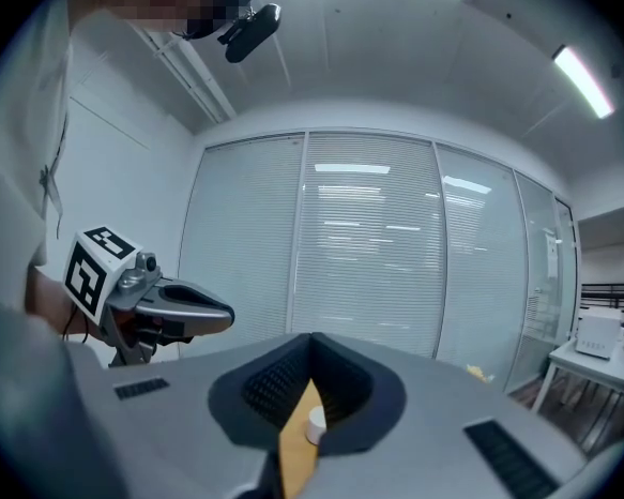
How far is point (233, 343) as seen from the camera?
101.6 cm

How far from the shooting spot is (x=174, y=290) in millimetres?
173

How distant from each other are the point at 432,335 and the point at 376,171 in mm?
1225

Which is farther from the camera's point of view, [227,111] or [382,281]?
[227,111]

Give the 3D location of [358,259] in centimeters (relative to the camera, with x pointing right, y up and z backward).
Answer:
(29.5, -6.5, -101.1)

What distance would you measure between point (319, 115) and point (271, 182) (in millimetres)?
763

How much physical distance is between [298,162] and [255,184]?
0.369 meters

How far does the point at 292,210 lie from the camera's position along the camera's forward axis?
1.094 meters

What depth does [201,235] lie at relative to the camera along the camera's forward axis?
1.159 meters

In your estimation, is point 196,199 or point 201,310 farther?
point 196,199

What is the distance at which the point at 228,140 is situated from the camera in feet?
4.068

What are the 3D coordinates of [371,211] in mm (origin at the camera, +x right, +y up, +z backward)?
(402, 256, -1037)

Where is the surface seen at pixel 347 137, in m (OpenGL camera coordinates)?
(0.282, 0.888, -1.126)

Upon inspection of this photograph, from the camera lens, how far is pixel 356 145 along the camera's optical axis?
43.64 inches

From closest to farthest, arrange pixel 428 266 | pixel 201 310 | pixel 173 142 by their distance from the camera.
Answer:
1. pixel 201 310
2. pixel 428 266
3. pixel 173 142

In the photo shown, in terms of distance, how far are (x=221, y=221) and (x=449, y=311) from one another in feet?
5.920

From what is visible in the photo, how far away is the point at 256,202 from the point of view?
1.134 metres

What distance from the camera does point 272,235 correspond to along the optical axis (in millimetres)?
1087

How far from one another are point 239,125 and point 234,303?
63.74 inches

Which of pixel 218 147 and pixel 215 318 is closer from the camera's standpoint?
pixel 215 318

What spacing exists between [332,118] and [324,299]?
1.442m

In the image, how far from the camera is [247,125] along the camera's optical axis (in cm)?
125.7

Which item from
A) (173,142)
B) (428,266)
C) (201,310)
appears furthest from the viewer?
(173,142)
